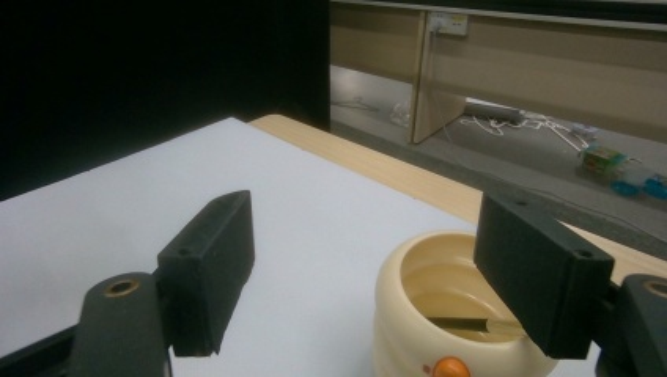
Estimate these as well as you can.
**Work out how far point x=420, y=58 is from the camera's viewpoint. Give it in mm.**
1636 mm.

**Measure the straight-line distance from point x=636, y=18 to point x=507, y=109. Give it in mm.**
1051 mm.

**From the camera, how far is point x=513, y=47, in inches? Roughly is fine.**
54 in.

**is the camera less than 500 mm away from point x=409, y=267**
Yes.

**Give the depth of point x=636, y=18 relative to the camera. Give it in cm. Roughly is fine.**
109 cm.

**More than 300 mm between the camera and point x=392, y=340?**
No.

